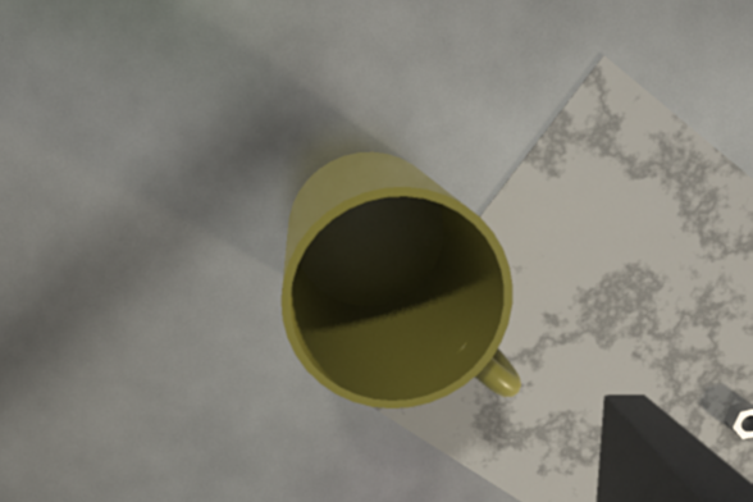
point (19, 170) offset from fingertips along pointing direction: 21.0 centimeters
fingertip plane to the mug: 21.6 centimeters
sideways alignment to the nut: 21.9 centimeters right
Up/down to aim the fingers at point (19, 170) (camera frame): up
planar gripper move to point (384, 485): 3.4 centimeters right, then 14.1 centimeters down
